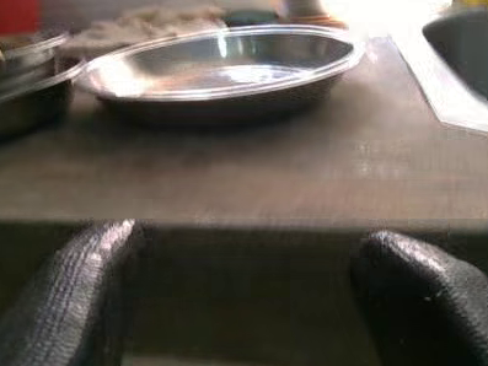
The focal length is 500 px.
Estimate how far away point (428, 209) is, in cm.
18.7
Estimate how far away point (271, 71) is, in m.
0.363
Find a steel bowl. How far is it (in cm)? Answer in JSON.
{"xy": [242, 75], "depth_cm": 36.5}
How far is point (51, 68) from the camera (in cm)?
32.5
